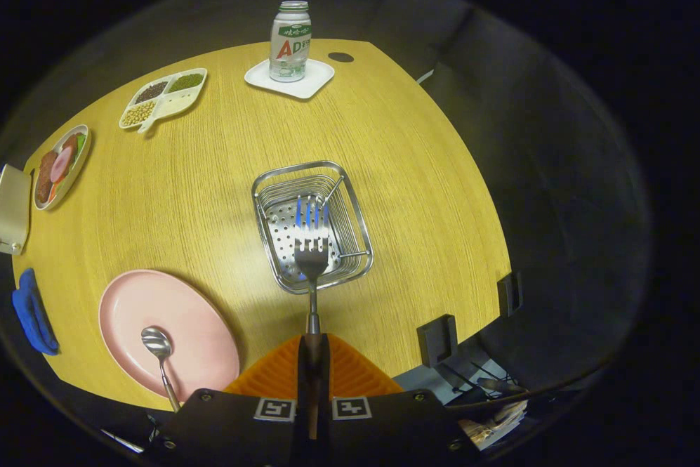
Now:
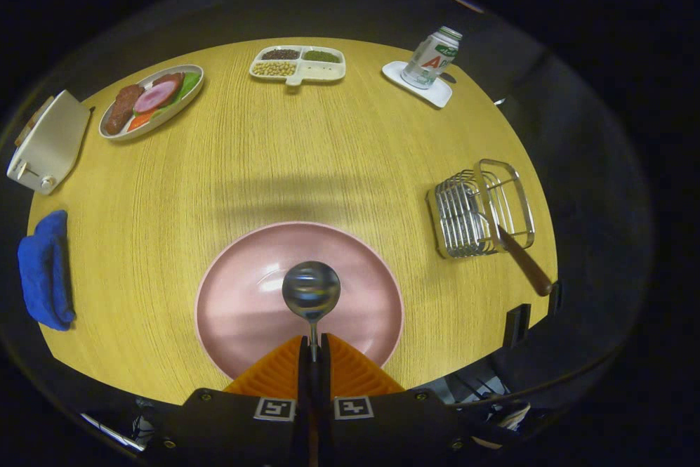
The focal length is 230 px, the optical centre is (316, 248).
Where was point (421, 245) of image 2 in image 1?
[258, 269]
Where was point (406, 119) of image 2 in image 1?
[256, 127]
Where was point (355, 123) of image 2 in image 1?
[196, 153]
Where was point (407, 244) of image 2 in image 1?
[242, 270]
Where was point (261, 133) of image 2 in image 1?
[124, 188]
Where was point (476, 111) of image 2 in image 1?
[369, 89]
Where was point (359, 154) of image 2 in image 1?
[194, 187]
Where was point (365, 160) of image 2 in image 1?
[199, 192]
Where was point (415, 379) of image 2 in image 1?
hidden
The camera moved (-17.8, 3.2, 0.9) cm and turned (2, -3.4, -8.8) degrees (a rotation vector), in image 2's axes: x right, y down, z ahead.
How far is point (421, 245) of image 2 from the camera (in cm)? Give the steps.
Match in image 1: (258, 269)
Lens distortion: too large to triangulate
Depth by eye ≈ 25.1 cm
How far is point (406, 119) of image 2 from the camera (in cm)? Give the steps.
Match in image 1: (256, 127)
Lens distortion: too large to triangulate
Depth by eye ≈ 28.3 cm
